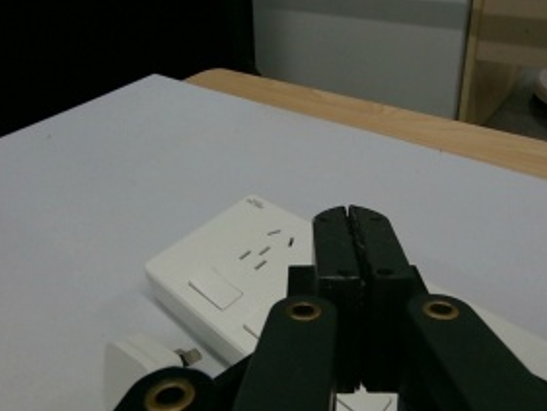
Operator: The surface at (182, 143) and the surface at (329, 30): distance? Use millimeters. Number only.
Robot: 1320
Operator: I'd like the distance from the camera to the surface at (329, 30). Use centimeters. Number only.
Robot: 155.7
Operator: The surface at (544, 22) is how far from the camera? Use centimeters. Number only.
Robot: 113.7
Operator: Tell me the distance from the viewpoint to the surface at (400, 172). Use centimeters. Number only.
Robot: 32.5
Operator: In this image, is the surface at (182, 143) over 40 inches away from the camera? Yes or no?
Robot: no
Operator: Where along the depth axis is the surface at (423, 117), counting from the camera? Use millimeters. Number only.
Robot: 436
